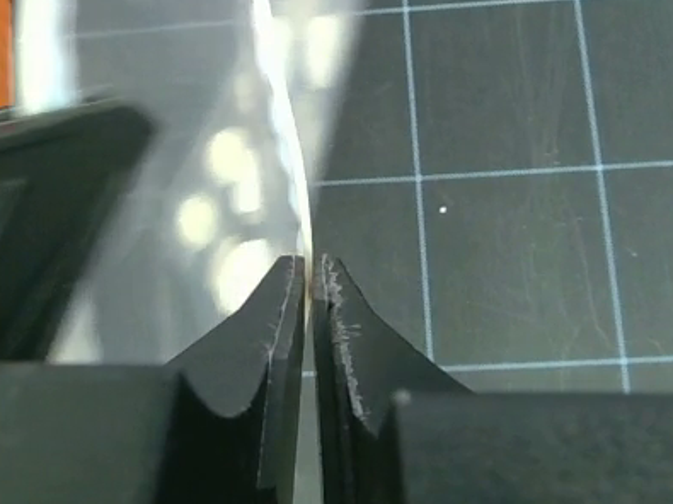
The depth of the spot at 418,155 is 39.0 cm.
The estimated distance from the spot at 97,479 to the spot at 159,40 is 41.4 cm.
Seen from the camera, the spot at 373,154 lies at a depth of 39.1 cm.
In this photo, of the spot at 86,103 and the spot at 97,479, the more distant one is the spot at 86,103.
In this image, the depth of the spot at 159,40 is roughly 40.8 cm.
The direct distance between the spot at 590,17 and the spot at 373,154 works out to 15.6 cm.
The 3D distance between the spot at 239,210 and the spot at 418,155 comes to 11.0 cm.
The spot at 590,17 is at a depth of 39.4 cm.
